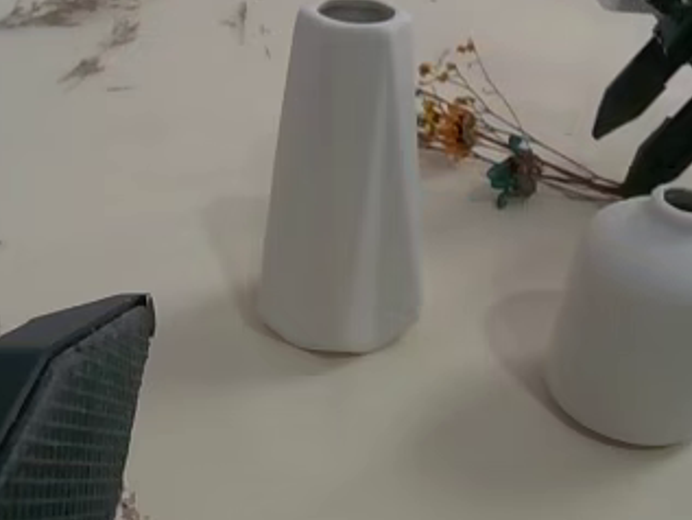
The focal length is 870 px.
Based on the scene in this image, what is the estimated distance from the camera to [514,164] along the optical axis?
19.45 inches

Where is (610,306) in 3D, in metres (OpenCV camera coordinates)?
(0.097, 0.017, 0.312)

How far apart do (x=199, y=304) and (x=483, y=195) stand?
7.34 inches

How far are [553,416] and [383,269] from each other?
0.092 meters

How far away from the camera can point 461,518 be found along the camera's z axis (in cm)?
30.7

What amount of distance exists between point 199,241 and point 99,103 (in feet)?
0.656

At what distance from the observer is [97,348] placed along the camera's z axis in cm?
8.6

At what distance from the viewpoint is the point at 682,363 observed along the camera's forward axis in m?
0.303

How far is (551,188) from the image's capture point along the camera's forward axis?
1.679ft

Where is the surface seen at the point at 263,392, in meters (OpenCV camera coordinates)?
(-0.034, 0.055, 0.362)

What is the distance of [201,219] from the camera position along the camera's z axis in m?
0.466

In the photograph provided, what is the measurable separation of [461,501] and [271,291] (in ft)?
0.406

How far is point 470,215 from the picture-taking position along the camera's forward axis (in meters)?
0.485

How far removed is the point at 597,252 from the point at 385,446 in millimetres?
110

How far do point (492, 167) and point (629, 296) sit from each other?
23.9cm

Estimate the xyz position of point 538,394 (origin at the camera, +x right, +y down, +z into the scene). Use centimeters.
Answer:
(8.2, 5.7, 36.2)

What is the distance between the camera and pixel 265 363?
0.376 metres

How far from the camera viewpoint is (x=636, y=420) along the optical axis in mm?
321
